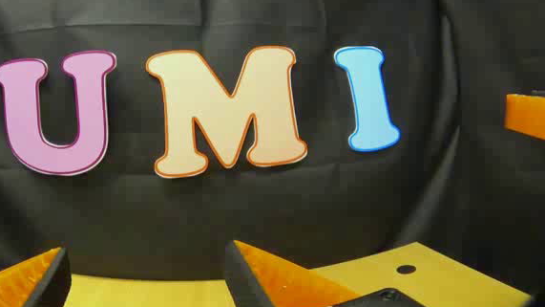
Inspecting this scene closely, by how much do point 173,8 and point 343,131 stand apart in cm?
52.5

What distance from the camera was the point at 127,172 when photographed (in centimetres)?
60.0

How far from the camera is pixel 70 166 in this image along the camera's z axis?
550mm

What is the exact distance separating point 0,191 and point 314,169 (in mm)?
749

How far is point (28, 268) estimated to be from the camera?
94 millimetres

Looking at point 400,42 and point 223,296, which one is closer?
point 223,296

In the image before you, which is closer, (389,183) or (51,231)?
(51,231)

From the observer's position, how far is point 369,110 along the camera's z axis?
0.757 meters

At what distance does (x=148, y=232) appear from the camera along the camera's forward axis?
2.089 feet

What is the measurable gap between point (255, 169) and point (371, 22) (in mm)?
563

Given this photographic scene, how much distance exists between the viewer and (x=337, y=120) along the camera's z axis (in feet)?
2.438

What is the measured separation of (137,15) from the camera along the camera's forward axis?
57.9 cm

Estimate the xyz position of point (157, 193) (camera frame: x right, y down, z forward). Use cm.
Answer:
(-24.6, 10.4, 63.0)

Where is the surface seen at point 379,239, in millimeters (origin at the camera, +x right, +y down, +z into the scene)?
(332, 278, 828)

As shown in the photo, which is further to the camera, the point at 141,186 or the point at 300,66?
the point at 300,66

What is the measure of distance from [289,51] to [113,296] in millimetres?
762

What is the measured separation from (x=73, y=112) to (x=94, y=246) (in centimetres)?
36.3

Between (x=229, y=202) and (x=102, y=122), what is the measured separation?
34.8 cm

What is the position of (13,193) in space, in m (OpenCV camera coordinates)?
(-0.564, 0.128, 0.504)

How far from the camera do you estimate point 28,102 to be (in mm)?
495

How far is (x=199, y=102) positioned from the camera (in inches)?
24.97
